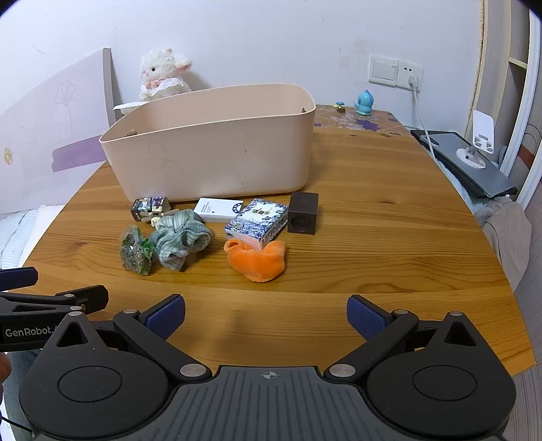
Q1. Is it the wooden table at [390, 237] or the plush lamb at [163, 73] that's farther from the camera?
A1. Looks like the plush lamb.

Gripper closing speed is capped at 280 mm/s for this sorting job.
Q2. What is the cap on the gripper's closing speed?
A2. The closing speed is capped at 280 mm/s.

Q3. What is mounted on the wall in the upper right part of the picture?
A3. It is a white electrical outlet panel with a cord plugged into it.

Q4. I need to know: is the blue-patterned box at [256, 221] nearer the camera than pixel [328, 177] is?
A4. Yes.

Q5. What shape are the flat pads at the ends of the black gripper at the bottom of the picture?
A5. They are round, like discs.

Q6. Estimate how far the plush lamb at [163, 73] lies from the blue-patterned box at [256, 221] in the physical scene. [mm] Roughly is fine.
A6. Estimated: 530 mm.

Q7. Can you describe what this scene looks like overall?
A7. A wooden table stands against a pale wall, with a large open bin towards its back and a loose group of small boxes and crumpled cloths in front of it. Dark gripper parts reach in from the bottom and left edges. A soft toy sits behind the bin, and a flat dark device lies off to the right of the table.

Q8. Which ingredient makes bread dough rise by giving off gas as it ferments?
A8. Yeast

